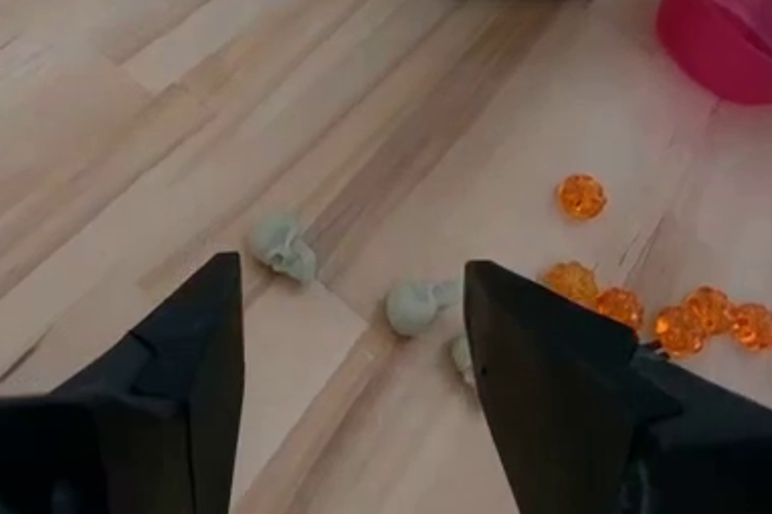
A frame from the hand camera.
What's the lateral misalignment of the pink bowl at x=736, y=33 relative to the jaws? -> right: 0.229 m
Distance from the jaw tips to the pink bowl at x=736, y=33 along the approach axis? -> 0.295 m
